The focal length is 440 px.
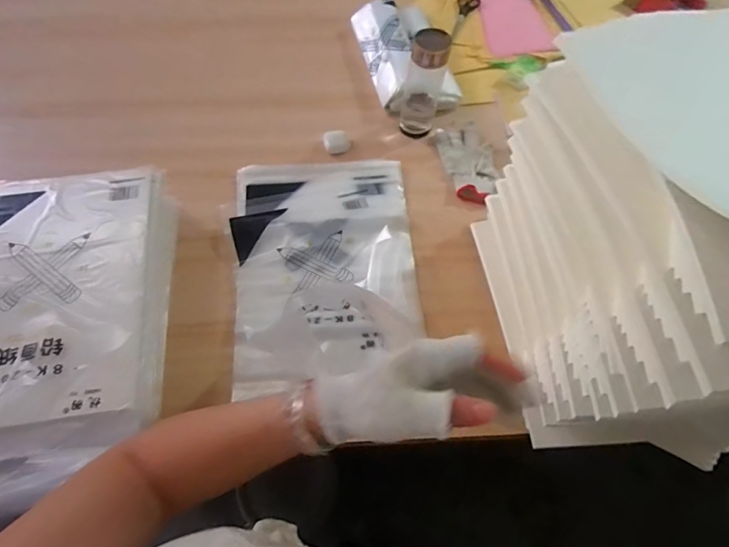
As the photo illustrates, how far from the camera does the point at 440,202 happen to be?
2.708 ft

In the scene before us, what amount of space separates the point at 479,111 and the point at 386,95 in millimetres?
189

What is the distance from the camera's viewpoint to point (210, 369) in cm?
64.6

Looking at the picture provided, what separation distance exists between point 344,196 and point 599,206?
0.456 m

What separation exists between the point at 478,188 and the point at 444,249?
13.9 centimetres

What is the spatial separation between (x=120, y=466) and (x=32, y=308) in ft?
1.128

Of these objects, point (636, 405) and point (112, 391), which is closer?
point (636, 405)

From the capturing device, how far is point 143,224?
0.634 m

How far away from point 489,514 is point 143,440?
1.157 metres

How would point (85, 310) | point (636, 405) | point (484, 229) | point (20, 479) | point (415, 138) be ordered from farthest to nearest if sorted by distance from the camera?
point (415, 138), point (484, 229), point (85, 310), point (20, 479), point (636, 405)

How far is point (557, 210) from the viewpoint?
0.513 meters

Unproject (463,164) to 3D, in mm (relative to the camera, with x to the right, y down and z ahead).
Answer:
(183, -204, 847)

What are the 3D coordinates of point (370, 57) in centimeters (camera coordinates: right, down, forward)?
(1.1, -45.8, 94.8)

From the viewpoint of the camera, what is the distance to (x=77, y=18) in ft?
3.323

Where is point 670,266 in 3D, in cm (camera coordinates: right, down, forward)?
(23.3, -0.5, 35.6)

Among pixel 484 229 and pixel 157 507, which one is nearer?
pixel 157 507

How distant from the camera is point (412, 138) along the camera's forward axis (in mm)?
900

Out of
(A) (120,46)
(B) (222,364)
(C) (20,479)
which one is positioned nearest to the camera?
(C) (20,479)

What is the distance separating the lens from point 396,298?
65.1cm

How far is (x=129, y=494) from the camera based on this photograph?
1.124 ft

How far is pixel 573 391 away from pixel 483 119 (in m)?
0.597

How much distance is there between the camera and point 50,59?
3.162 feet

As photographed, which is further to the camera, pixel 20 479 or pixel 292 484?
pixel 292 484
